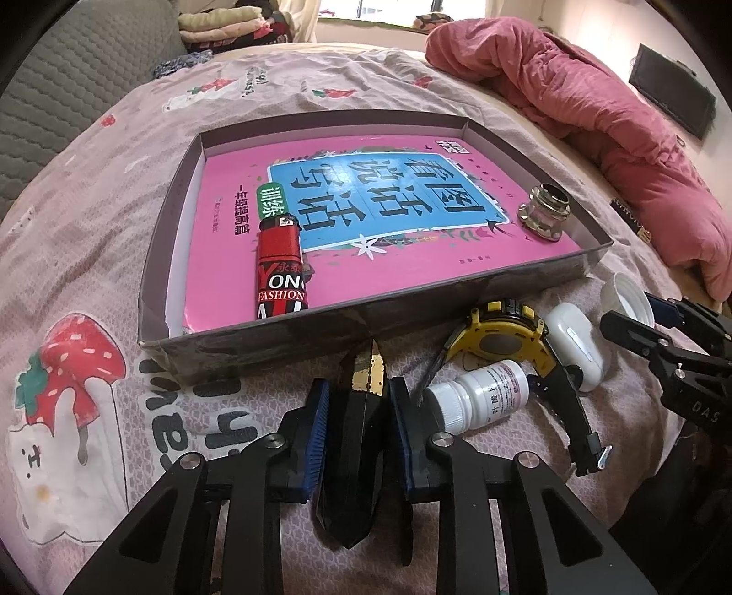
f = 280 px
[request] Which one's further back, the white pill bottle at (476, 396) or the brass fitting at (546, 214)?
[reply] the brass fitting
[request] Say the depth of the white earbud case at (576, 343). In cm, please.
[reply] 13.3 centimetres
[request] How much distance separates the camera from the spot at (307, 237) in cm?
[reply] 15.8 centimetres
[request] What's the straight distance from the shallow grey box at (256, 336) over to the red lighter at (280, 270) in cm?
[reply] 4.2 centimetres
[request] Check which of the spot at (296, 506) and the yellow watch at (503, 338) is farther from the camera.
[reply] the yellow watch at (503, 338)
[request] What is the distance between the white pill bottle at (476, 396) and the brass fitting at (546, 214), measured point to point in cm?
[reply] 15.7 centimetres
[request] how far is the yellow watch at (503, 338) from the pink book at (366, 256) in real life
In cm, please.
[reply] 8.5 centimetres
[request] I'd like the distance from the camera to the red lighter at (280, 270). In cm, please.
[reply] 12.8 centimetres
